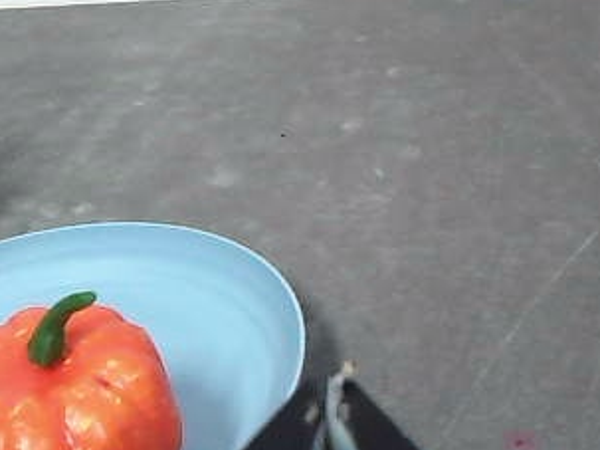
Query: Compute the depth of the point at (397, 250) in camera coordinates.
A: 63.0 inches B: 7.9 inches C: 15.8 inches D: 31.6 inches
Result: C
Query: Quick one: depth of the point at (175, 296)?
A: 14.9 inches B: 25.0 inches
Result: A
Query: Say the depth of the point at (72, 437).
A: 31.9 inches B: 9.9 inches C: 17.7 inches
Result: B
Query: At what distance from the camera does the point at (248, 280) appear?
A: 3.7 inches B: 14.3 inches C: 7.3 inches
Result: B
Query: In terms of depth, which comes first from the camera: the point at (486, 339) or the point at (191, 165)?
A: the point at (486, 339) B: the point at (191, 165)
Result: A
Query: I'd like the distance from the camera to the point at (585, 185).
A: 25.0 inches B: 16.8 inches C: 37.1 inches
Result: B
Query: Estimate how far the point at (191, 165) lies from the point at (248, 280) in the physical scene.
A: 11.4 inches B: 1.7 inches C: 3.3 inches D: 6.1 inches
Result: D
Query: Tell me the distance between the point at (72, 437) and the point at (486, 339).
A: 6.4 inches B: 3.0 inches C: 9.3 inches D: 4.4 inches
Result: A
